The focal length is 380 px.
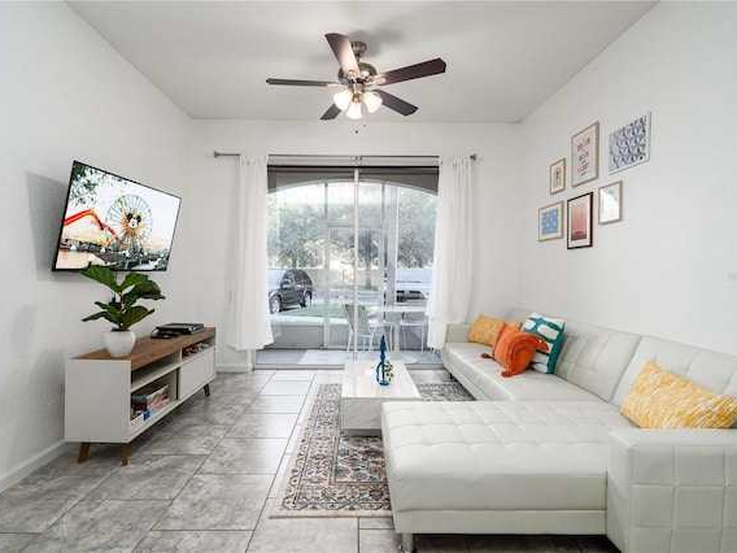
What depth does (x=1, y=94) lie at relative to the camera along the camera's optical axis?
76.4 inches

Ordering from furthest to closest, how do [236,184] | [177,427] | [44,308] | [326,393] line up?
[236,184] → [326,393] → [177,427] → [44,308]

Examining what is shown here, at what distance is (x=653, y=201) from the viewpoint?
244 cm

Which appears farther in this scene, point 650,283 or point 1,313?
point 650,283

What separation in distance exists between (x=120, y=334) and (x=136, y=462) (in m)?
0.80

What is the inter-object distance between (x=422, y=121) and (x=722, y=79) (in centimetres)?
273

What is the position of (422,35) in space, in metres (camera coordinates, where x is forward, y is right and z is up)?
(2.69, 0.38, 1.72)

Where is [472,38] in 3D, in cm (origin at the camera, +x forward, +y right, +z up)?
(273, 75, 172)

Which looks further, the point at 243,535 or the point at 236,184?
the point at 236,184

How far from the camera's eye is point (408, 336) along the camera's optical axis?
4631 mm

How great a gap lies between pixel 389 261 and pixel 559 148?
2073 mm

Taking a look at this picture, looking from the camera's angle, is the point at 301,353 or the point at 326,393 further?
the point at 301,353

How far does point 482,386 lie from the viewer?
297cm

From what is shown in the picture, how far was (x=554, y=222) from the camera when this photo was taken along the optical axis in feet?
11.9

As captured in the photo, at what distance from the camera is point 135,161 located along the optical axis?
317 cm

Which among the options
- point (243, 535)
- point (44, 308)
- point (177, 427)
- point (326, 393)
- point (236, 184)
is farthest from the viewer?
point (236, 184)

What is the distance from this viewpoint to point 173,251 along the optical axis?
3.90m

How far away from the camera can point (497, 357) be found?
321cm

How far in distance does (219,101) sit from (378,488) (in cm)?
374

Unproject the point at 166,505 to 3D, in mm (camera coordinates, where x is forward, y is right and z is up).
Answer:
(1874, -1023, -1159)

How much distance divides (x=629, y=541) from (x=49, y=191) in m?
3.41

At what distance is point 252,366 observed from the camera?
14.4 feet

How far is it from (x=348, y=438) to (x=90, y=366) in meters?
1.69
